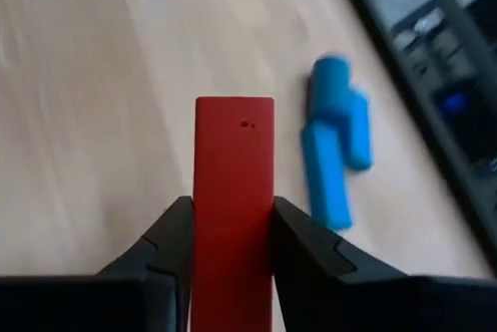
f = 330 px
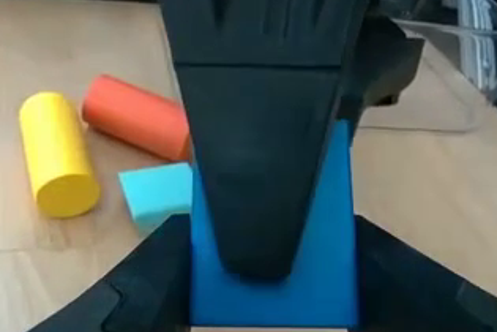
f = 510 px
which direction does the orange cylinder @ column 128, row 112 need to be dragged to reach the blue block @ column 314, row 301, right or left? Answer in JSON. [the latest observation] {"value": "right"}
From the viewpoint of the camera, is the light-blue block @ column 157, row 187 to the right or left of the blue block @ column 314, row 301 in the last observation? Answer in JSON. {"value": "left"}
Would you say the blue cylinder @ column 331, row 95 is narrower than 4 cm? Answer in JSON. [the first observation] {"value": true}
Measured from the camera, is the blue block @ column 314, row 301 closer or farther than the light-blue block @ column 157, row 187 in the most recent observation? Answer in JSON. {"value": "closer"}
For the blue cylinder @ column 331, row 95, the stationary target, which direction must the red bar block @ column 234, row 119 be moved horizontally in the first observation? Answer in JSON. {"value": "right"}
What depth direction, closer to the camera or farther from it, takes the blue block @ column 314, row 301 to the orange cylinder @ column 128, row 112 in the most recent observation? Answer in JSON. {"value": "farther"}
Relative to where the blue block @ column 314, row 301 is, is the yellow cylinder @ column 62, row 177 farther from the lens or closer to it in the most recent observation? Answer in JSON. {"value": "farther"}
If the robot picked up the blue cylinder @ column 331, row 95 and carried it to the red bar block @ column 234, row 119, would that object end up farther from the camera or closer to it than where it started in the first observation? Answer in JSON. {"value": "closer"}
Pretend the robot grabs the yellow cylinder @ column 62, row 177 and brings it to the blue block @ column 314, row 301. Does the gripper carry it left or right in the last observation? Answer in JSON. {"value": "right"}
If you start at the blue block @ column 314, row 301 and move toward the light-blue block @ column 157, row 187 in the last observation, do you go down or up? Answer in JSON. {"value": "up"}
